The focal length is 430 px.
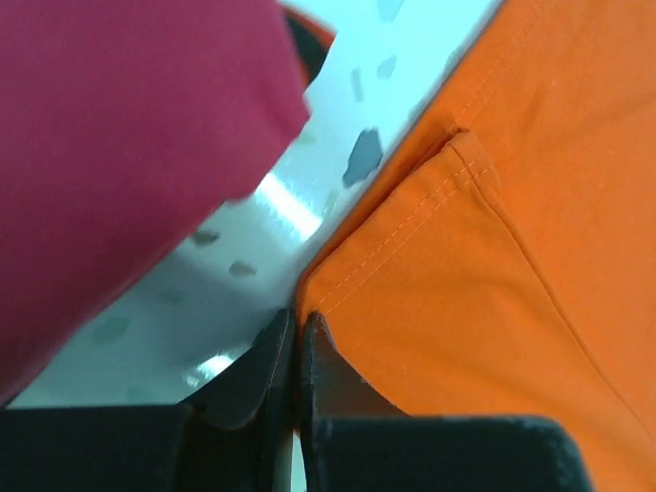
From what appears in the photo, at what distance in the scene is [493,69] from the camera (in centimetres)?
16.4

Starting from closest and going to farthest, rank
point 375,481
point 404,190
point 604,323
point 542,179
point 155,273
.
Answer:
1. point 375,481
2. point 155,273
3. point 404,190
4. point 542,179
5. point 604,323

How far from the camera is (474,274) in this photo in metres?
0.172

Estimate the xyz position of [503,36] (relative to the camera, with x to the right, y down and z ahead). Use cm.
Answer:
(6.6, -7.9, 16.2)

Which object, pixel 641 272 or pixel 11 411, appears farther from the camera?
pixel 641 272

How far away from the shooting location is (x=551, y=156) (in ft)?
0.602

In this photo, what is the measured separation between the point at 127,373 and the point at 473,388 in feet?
0.443

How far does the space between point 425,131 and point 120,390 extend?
5.26 inches

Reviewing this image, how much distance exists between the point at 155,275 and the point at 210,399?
6.3cm

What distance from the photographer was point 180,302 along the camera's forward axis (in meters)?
0.133

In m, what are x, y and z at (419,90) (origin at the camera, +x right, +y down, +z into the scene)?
(0.032, -0.055, 0.153)

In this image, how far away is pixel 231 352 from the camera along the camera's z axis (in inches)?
5.68

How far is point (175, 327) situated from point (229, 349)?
20 mm

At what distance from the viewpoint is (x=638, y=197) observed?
21.0 cm

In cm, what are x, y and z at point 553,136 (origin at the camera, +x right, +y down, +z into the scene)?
(9.5, -4.6, 18.2)

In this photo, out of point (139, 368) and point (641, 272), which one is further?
point (641, 272)

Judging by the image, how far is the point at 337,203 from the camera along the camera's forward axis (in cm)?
14.9

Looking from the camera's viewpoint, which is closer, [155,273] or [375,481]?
[375,481]

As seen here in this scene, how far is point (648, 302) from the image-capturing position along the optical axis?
0.742ft

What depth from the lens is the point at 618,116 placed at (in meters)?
0.195

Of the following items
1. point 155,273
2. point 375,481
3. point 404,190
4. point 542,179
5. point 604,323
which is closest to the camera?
point 375,481

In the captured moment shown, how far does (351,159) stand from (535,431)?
122mm

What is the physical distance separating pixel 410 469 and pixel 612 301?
22.9 cm
